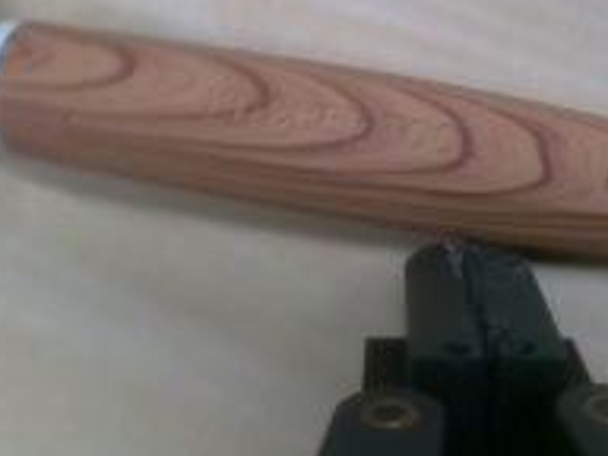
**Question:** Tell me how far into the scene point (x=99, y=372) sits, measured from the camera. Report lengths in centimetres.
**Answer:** Seen from the camera, point (x=99, y=372) lies at a depth of 12.9 centimetres.

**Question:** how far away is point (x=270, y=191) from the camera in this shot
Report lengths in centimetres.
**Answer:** From the viewpoint of this photo, point (x=270, y=191) is 12.1 centimetres away.

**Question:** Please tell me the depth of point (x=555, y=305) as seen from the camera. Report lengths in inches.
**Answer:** Measured from the camera, point (x=555, y=305) is 4.0 inches away.

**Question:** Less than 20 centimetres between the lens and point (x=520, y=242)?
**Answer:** Yes.

